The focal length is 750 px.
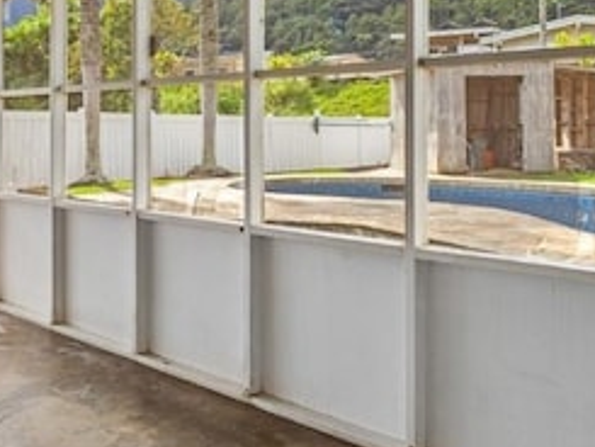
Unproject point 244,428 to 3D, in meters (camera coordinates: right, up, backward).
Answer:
(-0.27, -0.94, -3.67)

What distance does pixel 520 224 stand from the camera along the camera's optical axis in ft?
10.5

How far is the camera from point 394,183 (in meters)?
3.47

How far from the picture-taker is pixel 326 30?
145 inches

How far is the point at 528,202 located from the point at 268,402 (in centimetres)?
161

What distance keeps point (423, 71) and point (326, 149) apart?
0.68 m

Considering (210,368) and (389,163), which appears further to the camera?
(210,368)

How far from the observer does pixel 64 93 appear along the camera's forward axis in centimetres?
492

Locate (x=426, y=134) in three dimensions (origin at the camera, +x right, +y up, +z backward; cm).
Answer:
(51, 38, -334)

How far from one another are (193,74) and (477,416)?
2185 mm

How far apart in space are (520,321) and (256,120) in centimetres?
151

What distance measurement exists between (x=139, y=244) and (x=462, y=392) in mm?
2043

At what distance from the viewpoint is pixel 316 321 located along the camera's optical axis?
3.78 meters

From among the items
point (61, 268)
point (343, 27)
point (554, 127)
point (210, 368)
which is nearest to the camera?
point (554, 127)

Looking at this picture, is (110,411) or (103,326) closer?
(110,411)

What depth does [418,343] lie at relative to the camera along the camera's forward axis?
3.39m

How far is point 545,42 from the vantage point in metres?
3.03

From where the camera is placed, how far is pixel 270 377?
400cm

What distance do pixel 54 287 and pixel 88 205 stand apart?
71 cm

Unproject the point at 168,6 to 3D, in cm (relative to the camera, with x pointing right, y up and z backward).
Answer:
(-75, 128, -429)

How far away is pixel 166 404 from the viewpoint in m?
3.91

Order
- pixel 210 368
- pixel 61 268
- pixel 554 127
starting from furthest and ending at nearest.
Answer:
pixel 61 268
pixel 210 368
pixel 554 127

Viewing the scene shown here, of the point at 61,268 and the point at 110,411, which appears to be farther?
the point at 61,268
